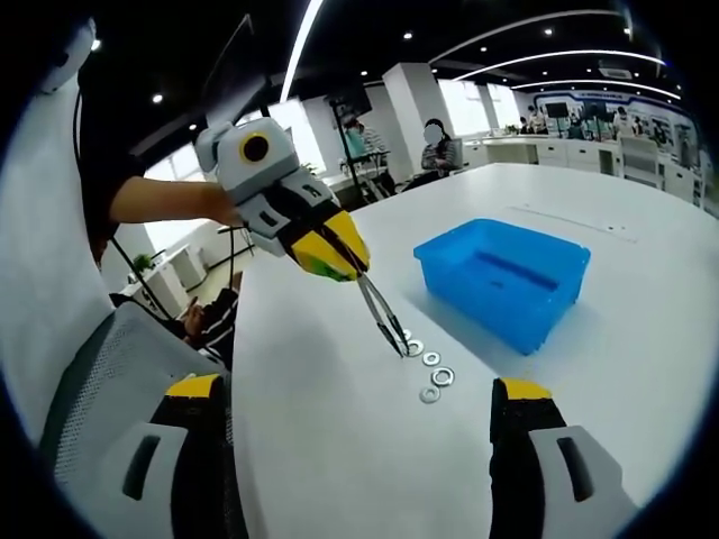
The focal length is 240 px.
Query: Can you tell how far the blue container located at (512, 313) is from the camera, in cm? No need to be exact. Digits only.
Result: 15
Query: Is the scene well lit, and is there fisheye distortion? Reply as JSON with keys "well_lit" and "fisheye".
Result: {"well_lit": true, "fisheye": true}
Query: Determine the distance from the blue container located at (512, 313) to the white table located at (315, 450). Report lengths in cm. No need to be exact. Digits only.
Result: 18
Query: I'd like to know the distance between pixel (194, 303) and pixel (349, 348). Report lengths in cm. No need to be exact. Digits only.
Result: 78
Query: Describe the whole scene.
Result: A white table holds a blue open container and a small group of metal rings that look like washers, with a white and yellow hand-held device pointing tweezer-like tips at them. Gripper fingers with yellow tips show at the bottom of the view. Behind is an office-like room with seated people, white desks, windows and a dark ceiling with strip lights.
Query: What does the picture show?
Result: A hand-held device with tweezer-like tips reaches toward small metal rings on a white table beside a blue container.
